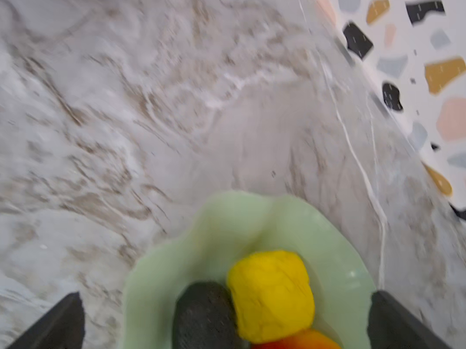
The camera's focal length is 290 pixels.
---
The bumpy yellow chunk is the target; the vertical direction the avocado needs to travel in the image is up.
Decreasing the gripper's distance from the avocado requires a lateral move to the left.
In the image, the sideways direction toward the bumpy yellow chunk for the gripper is right.
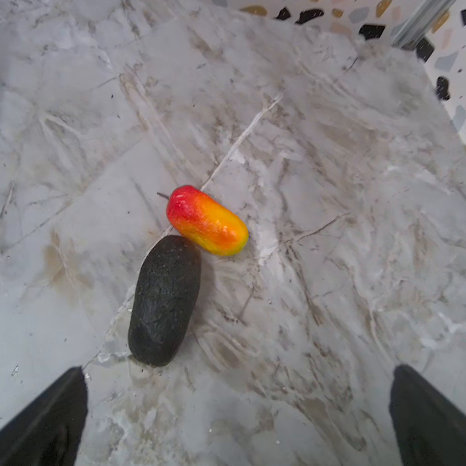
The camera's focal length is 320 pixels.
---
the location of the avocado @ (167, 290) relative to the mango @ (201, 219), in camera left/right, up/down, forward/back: 1.9 centimeters left, 4.5 centimeters down and 4.8 centimeters back
